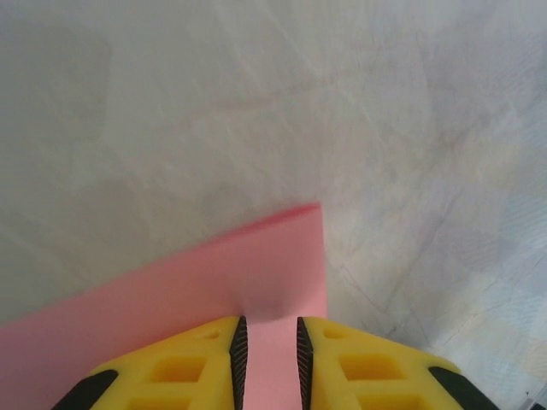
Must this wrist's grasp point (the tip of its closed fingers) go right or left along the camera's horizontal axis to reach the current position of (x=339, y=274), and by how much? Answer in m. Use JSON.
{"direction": "right", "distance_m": 0.023}

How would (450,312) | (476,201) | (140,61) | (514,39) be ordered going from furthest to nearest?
(450,312), (476,201), (514,39), (140,61)

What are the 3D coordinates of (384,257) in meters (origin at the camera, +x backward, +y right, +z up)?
(-0.126, 0.044, -0.019)

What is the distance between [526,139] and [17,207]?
0.212 m

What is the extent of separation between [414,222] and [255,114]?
0.085 metres

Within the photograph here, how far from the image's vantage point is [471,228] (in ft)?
0.536

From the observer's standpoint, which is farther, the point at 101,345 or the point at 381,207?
the point at 381,207

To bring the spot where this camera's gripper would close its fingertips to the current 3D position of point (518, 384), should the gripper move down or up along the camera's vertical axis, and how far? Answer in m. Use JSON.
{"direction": "down", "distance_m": 0.143}

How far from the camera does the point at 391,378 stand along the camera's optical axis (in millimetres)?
66

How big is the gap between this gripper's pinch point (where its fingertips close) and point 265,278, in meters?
0.015

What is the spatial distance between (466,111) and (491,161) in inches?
1.61

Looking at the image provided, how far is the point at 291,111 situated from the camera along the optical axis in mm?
83

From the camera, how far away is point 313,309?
0.363ft

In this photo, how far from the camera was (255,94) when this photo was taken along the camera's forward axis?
0.076m

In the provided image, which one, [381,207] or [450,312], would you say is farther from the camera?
[450,312]

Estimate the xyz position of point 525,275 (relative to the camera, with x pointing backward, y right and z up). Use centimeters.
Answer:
(-23.9, 18.4, -5.0)

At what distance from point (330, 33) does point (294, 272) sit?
66 millimetres

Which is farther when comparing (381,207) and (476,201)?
(476,201)

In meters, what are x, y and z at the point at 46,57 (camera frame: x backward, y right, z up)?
(-0.053, -0.036, 0.024)

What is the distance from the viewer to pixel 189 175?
0.073m

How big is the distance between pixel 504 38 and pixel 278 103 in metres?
0.112

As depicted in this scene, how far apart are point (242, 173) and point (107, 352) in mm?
50

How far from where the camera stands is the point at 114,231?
0.067 meters

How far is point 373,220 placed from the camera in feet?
0.379

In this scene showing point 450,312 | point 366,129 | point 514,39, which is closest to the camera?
point 366,129

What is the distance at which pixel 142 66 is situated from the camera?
6.2 cm

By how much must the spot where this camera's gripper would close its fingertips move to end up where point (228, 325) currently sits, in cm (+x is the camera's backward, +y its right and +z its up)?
(1.1, -1.0, 0.6)
